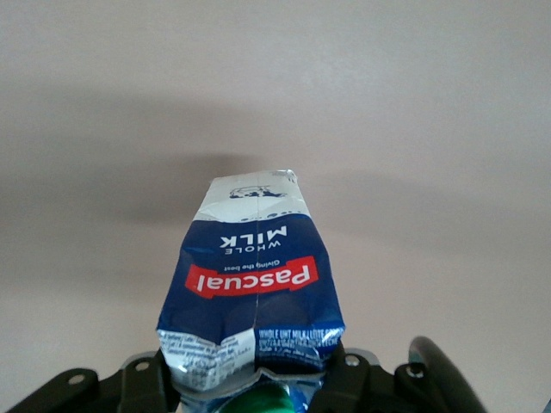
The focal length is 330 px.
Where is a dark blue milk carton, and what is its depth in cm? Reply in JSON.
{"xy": [251, 305], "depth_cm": 12.4}
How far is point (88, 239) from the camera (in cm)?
45.9
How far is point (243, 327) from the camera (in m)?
0.113
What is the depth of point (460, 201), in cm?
46.8
